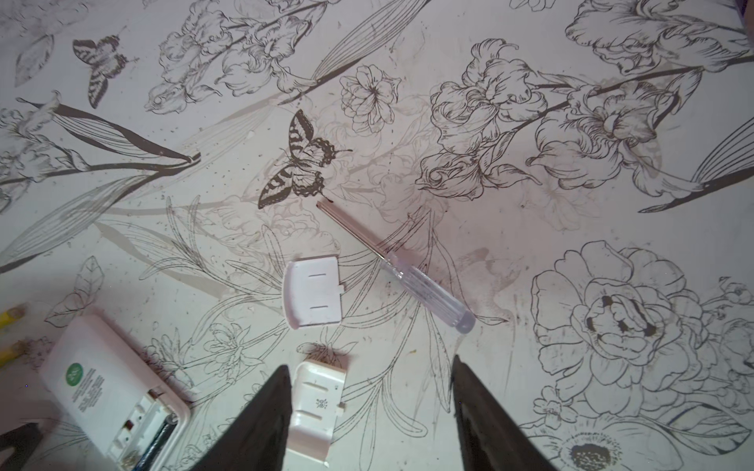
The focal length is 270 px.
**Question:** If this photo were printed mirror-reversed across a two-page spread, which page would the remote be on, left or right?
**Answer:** Right

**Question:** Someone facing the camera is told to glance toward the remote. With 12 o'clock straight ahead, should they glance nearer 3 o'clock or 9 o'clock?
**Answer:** 3 o'clock

